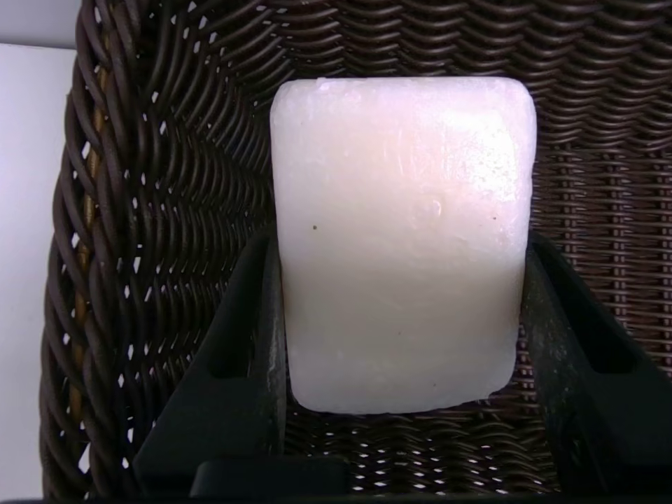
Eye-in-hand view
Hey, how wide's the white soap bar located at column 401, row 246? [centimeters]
6.3cm

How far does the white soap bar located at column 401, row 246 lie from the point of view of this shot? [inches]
4.4in

